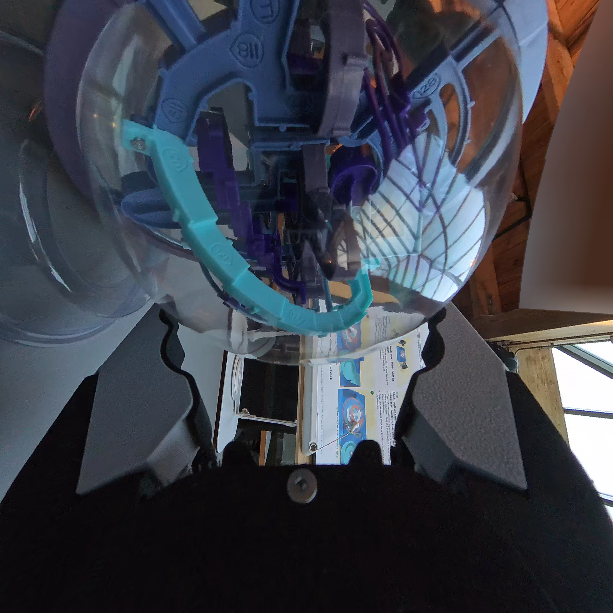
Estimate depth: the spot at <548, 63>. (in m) 2.446 m.
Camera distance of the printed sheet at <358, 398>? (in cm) 43.4 cm.
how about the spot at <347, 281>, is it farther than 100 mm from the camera No.
